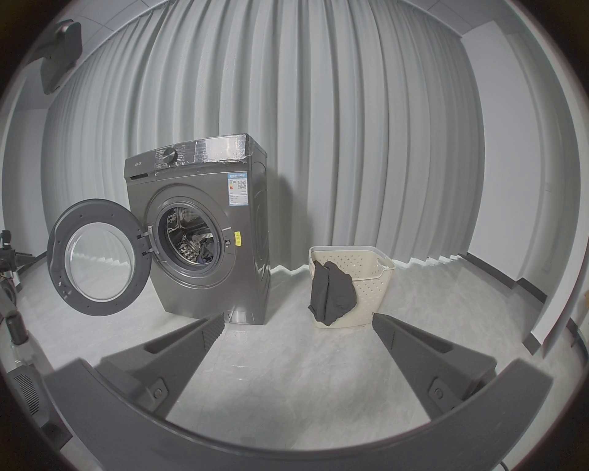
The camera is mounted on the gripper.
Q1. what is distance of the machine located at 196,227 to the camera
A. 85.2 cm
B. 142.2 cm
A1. A. 85.2 cm

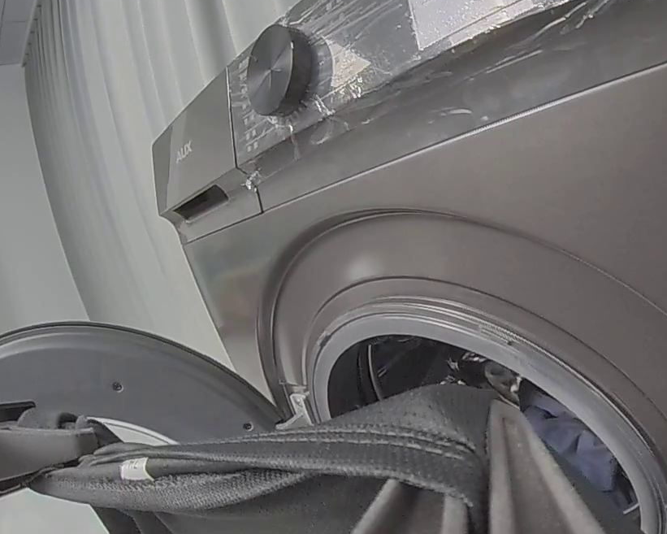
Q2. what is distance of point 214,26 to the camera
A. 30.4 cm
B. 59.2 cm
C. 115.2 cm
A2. C. 115.2 cm

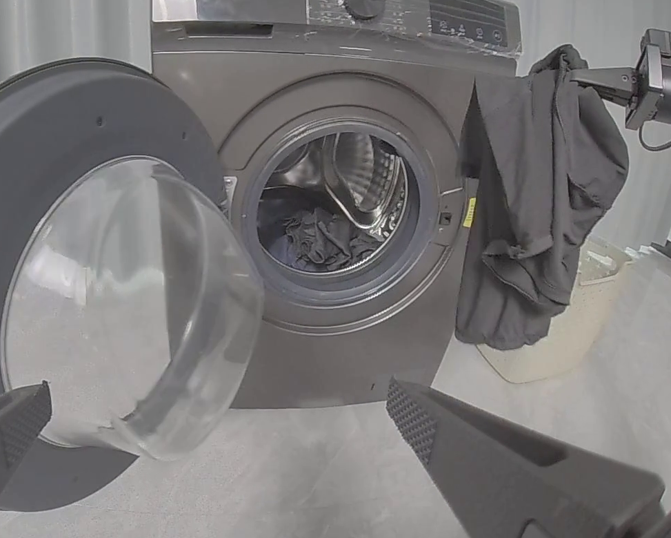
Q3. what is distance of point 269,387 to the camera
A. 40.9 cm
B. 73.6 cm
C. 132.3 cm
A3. B. 73.6 cm

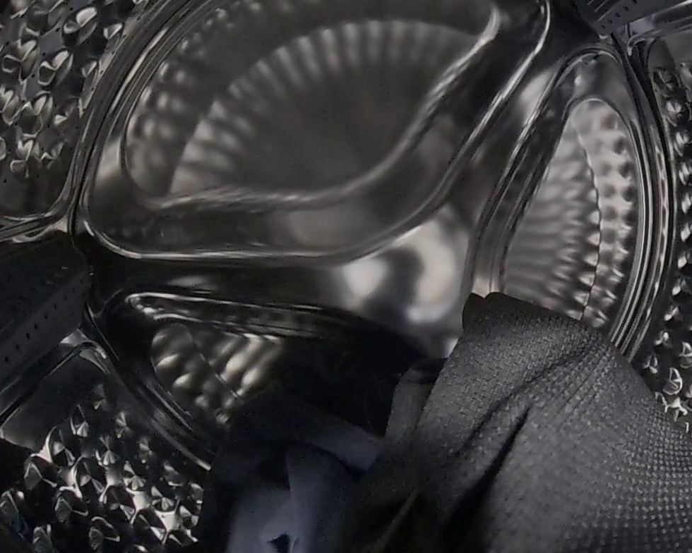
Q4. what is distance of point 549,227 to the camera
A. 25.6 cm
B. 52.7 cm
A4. A. 25.6 cm

